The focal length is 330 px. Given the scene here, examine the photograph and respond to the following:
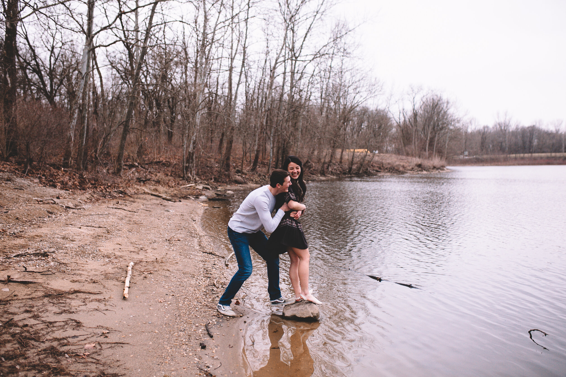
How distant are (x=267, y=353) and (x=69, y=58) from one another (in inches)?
1073

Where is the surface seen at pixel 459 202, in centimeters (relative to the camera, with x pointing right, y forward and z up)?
(975, 1839, -75)

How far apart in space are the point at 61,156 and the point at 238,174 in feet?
37.2

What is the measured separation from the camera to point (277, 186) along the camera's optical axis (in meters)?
4.02

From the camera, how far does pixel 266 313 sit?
468cm

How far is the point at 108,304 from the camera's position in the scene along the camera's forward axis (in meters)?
3.99

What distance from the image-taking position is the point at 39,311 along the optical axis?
3451mm

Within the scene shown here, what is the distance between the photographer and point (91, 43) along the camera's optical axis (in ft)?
39.3

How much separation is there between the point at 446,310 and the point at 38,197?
9566 millimetres

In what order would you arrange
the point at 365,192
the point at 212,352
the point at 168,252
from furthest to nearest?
1. the point at 365,192
2. the point at 168,252
3. the point at 212,352

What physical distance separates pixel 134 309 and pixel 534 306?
6355 millimetres

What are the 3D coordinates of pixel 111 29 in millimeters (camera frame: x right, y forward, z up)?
(-5690, 11047, 5302)

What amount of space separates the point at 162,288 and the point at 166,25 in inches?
501

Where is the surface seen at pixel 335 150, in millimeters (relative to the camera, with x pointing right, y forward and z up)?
(5687, 35875, 4158)

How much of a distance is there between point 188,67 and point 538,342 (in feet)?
55.0

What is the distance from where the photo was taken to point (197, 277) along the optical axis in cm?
569

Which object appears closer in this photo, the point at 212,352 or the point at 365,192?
the point at 212,352

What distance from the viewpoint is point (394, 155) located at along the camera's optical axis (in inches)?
2368

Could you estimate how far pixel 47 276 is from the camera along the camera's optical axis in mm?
4328

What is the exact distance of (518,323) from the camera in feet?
16.7

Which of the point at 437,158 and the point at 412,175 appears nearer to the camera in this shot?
the point at 412,175

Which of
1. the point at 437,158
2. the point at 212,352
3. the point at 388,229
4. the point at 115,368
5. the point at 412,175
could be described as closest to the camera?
the point at 115,368
